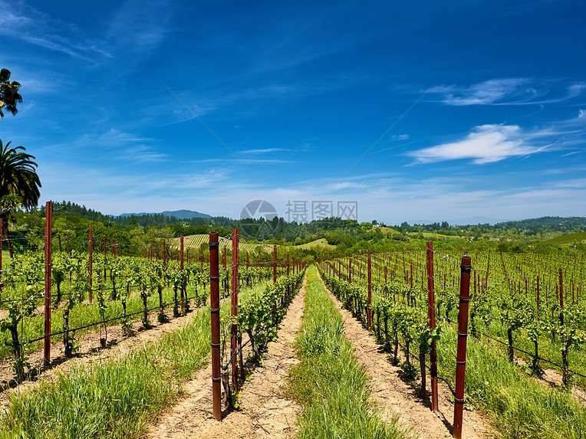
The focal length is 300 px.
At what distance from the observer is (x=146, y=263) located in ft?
53.0

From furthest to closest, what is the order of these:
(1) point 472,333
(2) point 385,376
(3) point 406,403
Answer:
(1) point 472,333, (2) point 385,376, (3) point 406,403

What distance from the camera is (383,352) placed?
28.1 feet

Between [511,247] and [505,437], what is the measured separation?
78.8m

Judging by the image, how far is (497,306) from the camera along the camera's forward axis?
14560 mm

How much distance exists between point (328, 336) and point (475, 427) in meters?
3.78

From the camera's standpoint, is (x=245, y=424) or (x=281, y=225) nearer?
(x=245, y=424)

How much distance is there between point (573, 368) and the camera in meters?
7.95

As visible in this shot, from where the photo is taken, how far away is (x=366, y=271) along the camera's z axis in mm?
44676

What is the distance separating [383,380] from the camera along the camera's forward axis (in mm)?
5944

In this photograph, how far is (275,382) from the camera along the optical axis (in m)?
6.18

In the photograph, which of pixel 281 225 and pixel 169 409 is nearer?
pixel 169 409

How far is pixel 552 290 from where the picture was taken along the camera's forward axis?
94.1 feet

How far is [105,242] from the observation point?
1792 centimetres

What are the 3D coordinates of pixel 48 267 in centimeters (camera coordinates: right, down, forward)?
(-483, 96, 609)

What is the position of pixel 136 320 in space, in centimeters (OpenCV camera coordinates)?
(-523, 340, 1022)

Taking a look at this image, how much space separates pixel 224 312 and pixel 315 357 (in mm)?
3922

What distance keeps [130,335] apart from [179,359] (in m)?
3.18

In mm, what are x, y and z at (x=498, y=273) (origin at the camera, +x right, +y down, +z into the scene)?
(28221, 7511, 40841)

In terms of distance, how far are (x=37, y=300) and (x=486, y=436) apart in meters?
8.40

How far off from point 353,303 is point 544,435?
11738 mm

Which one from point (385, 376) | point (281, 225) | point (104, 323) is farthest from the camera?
point (281, 225)

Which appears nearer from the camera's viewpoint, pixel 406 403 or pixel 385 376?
pixel 406 403
